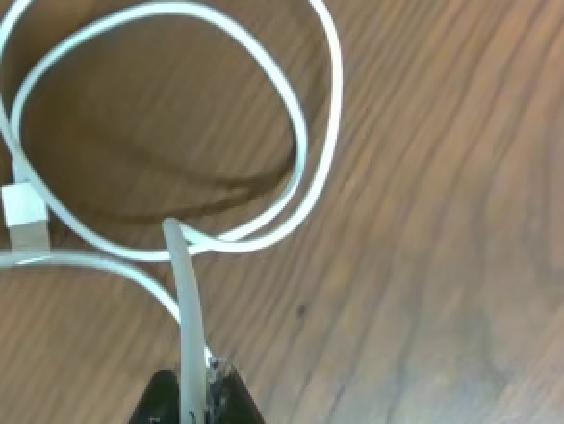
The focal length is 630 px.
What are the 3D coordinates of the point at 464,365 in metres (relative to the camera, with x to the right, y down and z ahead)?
(0.056, 0.048, 0.206)

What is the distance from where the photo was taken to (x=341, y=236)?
208 millimetres

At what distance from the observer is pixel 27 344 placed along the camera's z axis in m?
0.193

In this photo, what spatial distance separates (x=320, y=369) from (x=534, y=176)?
9.3 cm

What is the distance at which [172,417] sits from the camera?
0.077 metres

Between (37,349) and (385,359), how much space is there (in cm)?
11.1

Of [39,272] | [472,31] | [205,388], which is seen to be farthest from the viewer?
[472,31]

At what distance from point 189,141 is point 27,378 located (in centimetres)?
9.4

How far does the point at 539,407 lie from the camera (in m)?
0.206

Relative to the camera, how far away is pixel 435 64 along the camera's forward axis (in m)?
0.219

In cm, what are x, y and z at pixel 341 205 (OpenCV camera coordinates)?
(1.8, -0.2, 20.9)

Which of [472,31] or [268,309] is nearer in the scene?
[268,309]

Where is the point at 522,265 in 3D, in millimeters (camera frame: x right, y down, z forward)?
(75, 17, 212)

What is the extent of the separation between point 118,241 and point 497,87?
135 mm

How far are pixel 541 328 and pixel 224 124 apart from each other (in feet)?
0.390

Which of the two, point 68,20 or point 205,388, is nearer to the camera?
point 205,388

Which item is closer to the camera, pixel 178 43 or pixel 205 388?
pixel 205 388

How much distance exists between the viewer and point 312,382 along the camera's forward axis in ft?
0.657

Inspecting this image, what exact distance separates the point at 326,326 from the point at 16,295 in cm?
10.1

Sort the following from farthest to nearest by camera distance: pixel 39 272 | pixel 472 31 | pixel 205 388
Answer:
1. pixel 472 31
2. pixel 39 272
3. pixel 205 388

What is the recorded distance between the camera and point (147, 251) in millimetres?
200

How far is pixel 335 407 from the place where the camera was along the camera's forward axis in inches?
7.87

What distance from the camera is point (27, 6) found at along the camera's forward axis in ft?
0.684
